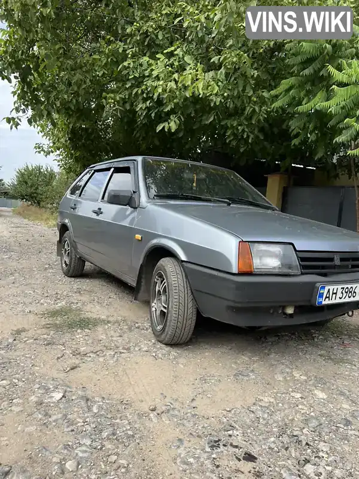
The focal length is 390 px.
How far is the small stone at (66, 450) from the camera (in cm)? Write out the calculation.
Opposite edges: (57, 449), (72, 449)
True span ≈ 7.0 cm
Apparent span = 72 - 57 = 15 px
Depth = focal length × true span / apparent span = 390 × 7.0 / 15 = 182.0 cm
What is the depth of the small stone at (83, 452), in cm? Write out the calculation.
Opposite edges: (74, 451), (91, 451)
True span ≈ 7.7 cm
Apparent span = 91 - 74 = 17 px
Depth = focal length × true span / apparent span = 390 × 7.7 / 17 = 176.6 cm
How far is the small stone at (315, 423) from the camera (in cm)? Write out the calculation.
Opposite edges: (306, 423), (321, 423)
True span ≈ 8.3 cm
Apparent span = 321 - 306 = 15 px
Depth = focal length × true span / apparent span = 390 × 8.3 / 15 = 215.8 cm
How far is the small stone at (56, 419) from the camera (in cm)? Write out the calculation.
Opposite edges: (50, 420), (63, 414)
True span ≈ 7.8 cm
Apparent span = √((63 - 50)² + (420 - 414)²) = 14 px
Depth = focal length × true span / apparent span = 390 × 7.8 / 14 = 217.3 cm
